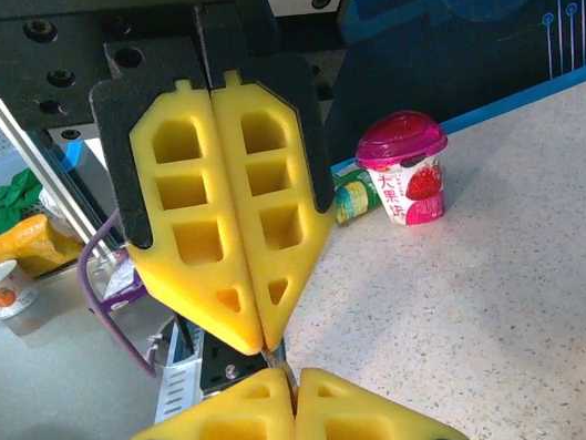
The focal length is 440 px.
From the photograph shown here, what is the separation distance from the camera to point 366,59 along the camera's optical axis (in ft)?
2.23

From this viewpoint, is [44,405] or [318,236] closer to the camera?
[318,236]

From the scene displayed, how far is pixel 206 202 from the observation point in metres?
0.10

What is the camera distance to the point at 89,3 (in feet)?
0.32

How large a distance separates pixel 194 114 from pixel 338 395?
0.220 ft

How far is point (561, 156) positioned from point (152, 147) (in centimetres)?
55.3

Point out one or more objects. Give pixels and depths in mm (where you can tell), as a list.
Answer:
- key (280, 355)
- pink-lidded cup (408, 169): 459 mm

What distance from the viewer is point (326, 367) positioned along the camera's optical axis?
38.1 centimetres

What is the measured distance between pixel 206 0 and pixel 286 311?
0.08 metres

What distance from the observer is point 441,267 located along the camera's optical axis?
0.43m

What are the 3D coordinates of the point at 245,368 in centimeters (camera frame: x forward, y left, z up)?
(39.8, 4.4, -13.8)

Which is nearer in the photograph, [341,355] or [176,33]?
[176,33]

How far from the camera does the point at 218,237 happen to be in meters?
0.10

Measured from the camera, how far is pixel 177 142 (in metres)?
0.10

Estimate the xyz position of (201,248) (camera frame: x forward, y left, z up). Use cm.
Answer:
(10.5, 2.2, -0.7)

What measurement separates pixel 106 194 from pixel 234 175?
27.87 inches

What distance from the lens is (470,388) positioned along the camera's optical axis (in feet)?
1.04

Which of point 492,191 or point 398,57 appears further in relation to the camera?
point 398,57
